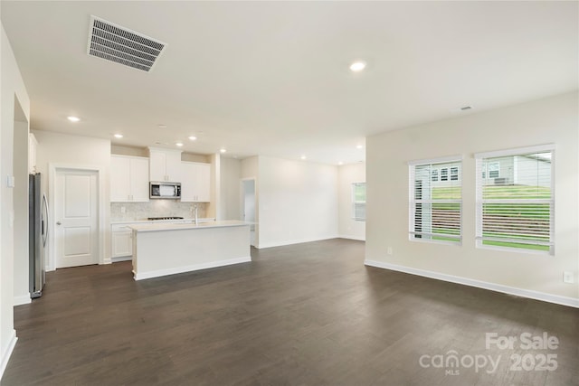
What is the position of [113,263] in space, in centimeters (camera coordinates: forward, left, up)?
(588, 389, -156)

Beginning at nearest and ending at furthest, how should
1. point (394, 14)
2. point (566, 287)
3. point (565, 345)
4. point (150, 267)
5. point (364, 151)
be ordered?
point (394, 14)
point (565, 345)
point (566, 287)
point (150, 267)
point (364, 151)

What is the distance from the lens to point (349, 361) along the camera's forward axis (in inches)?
88.7

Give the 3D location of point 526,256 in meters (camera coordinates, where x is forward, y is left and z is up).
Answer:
(3.74, -3.32, -0.89)

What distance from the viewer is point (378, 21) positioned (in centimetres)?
204

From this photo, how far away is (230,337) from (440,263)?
3.75m

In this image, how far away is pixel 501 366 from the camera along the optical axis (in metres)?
2.21

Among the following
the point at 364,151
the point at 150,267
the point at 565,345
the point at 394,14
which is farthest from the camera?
the point at 364,151

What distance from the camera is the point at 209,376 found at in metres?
2.06

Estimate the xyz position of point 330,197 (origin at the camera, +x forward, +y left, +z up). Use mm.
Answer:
(9680, -1496, -164)

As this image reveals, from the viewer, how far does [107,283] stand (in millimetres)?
4430

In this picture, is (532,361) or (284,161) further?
(284,161)

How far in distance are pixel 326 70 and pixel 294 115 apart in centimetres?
150

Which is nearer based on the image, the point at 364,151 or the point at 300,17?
the point at 300,17

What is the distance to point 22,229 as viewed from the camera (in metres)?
3.50

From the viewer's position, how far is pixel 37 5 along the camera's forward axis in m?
1.90

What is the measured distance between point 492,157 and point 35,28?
5.55 metres

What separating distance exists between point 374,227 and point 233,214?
4.56 meters

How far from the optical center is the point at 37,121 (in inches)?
179

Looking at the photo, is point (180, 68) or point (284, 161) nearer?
point (180, 68)

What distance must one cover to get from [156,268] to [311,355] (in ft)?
11.8

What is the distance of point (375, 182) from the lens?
5543 millimetres

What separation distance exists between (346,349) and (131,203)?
626 cm
